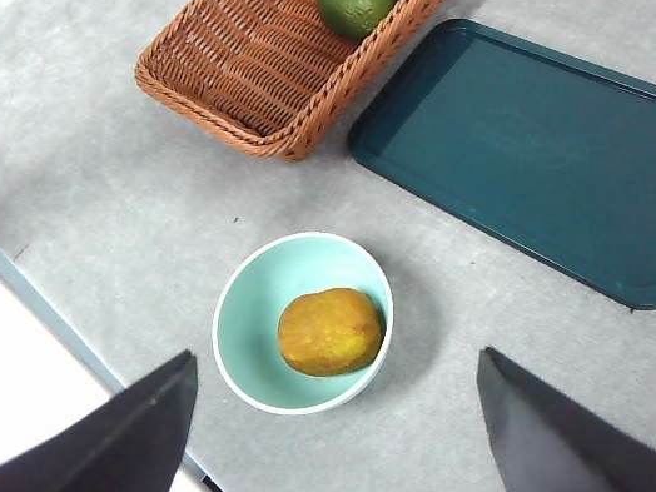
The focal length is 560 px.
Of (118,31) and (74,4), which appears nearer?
(118,31)

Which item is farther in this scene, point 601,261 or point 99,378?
point 99,378

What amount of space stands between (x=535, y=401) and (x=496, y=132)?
1.225 ft

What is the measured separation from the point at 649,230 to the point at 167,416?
0.363m

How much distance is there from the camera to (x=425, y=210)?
1.411 ft

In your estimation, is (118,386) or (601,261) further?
(118,386)

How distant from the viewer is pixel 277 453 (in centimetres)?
38.4

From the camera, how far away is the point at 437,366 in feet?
1.245

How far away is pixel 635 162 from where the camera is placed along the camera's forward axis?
395mm

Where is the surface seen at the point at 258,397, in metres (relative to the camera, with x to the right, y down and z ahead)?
(-0.042, 0.093, 0.348)

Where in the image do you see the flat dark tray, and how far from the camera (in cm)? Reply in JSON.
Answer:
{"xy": [551, 158], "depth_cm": 41.4}

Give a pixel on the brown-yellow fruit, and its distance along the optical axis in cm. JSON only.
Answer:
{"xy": [331, 332], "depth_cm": 36.3}

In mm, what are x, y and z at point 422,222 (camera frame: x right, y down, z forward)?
(72, -18, 427)

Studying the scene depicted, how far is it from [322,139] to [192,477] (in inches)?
11.06

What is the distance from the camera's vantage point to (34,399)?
0.451 m

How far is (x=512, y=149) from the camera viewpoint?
426 mm

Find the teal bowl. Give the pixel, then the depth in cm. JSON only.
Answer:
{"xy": [252, 324], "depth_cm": 39.5}

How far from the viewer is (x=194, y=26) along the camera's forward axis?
1.704 feet

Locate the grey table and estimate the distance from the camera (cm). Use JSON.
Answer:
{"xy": [89, 170], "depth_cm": 54.6}

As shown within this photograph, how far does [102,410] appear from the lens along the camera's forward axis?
0.096 m

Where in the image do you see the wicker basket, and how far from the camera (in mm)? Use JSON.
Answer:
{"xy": [274, 53], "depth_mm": 532}

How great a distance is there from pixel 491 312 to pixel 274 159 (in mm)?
225
